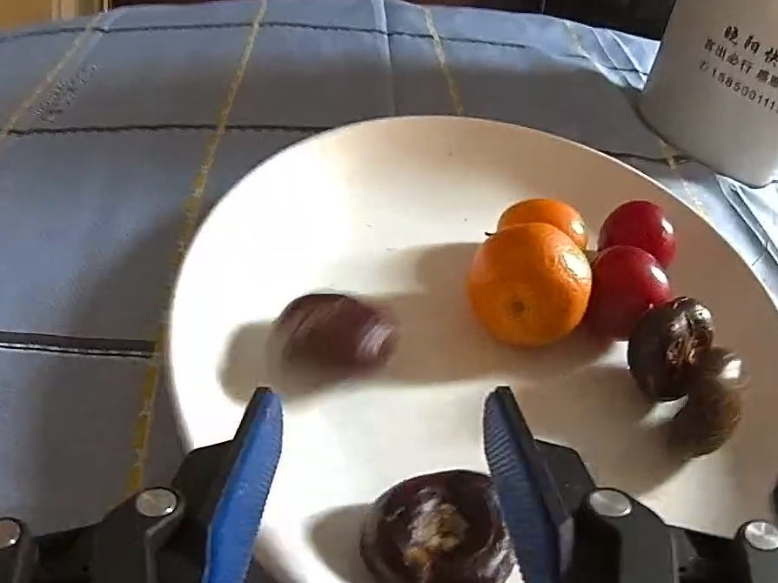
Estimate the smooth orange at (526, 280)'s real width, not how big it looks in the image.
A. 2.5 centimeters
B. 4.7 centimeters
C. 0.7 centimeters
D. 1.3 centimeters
B. 4.7 centimeters
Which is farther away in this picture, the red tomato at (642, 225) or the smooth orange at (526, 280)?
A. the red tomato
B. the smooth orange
A. the red tomato
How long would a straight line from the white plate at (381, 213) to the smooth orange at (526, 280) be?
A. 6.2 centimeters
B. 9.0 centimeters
B. 9.0 centimeters
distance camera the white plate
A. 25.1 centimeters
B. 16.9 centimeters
A. 25.1 centimeters
